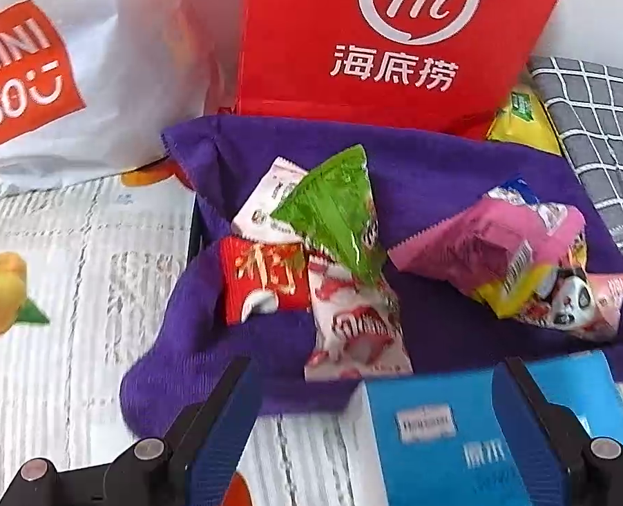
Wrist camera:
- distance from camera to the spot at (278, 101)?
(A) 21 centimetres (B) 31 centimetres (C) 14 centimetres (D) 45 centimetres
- (B)
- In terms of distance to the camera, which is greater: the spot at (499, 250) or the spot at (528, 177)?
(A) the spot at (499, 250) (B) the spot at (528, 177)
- (B)
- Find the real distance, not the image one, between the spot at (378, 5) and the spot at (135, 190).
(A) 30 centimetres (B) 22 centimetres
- (B)
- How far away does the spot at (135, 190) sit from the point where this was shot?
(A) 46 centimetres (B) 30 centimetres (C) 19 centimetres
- (B)
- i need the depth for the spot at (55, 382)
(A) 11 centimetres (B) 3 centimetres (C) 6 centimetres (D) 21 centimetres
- (D)
